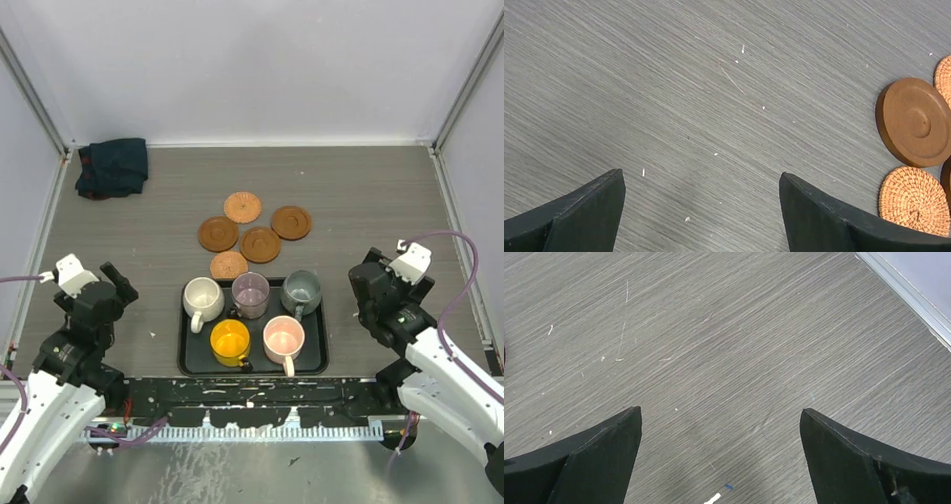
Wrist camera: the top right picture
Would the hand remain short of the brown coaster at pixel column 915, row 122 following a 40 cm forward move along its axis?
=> No.
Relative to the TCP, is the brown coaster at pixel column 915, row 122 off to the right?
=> Yes.
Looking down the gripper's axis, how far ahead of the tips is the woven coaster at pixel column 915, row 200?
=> Approx. 8.1 cm.
